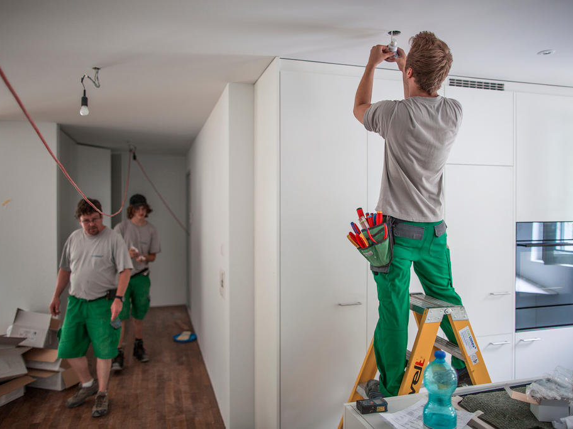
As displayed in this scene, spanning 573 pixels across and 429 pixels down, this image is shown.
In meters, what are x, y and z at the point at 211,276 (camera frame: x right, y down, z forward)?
(-0.66, 0.54, 3.47)

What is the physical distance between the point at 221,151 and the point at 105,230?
1158mm

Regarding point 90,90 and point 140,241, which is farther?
point 140,241

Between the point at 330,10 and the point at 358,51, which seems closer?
the point at 330,10

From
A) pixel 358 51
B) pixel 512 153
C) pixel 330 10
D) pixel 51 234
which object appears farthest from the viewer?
pixel 51 234

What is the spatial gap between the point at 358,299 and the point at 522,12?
1.61m

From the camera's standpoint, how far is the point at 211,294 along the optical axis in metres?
3.46

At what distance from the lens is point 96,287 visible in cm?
302

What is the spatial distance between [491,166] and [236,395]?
88.9 inches

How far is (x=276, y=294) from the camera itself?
2199 mm

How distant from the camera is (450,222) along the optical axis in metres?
2.47

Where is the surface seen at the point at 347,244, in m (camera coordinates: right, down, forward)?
(0.35, 0.17, 2.30)

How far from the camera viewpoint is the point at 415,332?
2419mm

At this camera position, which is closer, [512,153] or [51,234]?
[512,153]

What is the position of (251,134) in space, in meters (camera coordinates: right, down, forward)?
(-0.24, -0.54, 2.67)

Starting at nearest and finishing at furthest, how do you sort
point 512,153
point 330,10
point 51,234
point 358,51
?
point 330,10, point 358,51, point 512,153, point 51,234

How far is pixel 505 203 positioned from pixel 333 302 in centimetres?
134

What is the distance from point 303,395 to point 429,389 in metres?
1.20

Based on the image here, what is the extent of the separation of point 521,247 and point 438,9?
1723mm

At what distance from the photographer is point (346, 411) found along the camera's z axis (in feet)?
4.64

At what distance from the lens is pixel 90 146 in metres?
5.22

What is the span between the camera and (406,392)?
153 cm

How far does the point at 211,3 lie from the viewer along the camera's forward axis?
5.20 ft
